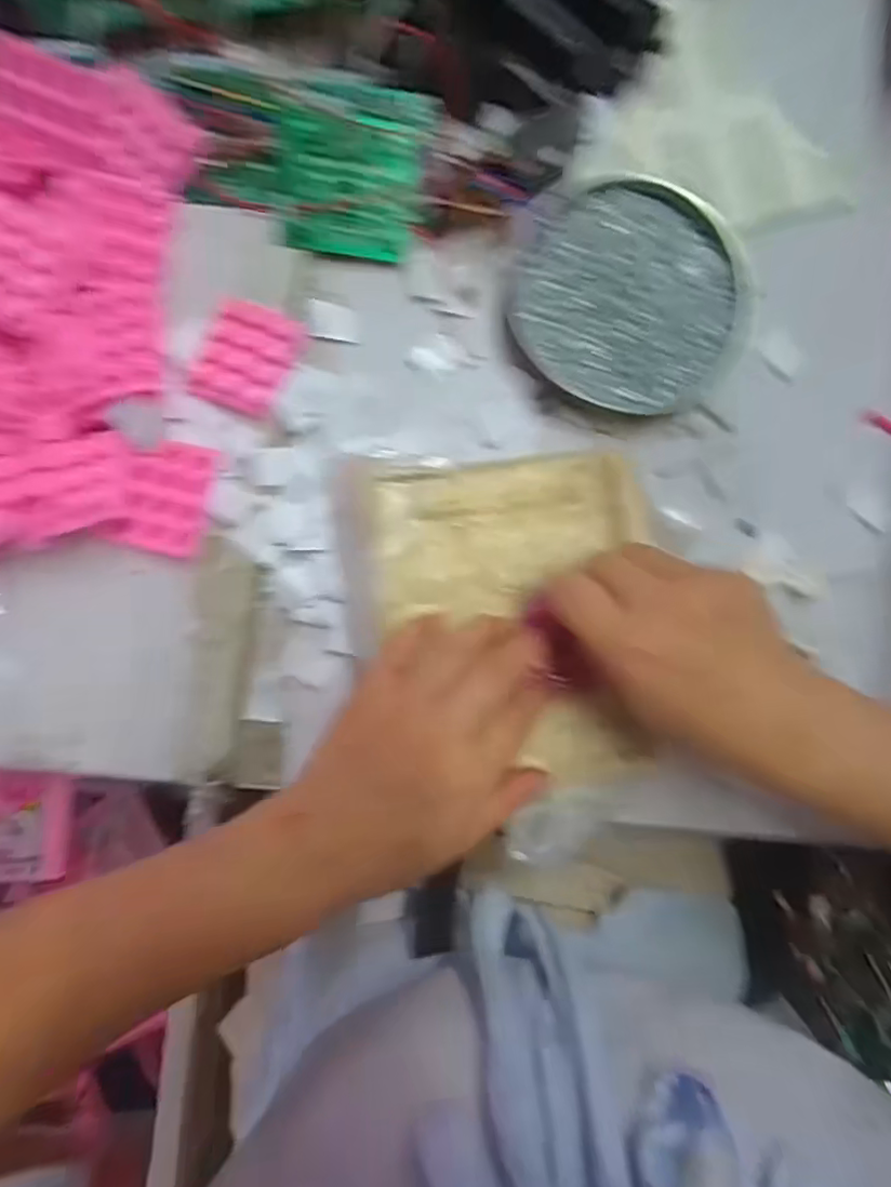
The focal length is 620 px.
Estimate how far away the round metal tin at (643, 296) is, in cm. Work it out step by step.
Opposite edges: (504, 296), (751, 296)
True size ≈ 14.4 cm
Apparent size = 751 - 504 = 247 px
Depth = focal length × true size / apparent size = 620 × 14.4 / 247 = 36.1 cm
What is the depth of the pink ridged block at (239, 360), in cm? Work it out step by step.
Opposite edges: (270, 307), (221, 408)
True size ≈ 6.2 cm
Apparent size = √((270 - 221)² + (408 - 307)²) = 112 px
Depth = focal length × true size / apparent size = 620 × 6.2 / 112 = 34.3 cm
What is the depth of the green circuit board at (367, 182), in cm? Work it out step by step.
Opposite edges: (356, 79), (356, 260)
True size ≈ 10.2 cm
Apparent size = 260 - 79 = 181 px
Depth = focal length × true size / apparent size = 620 × 10.2 / 181 = 34.9 cm
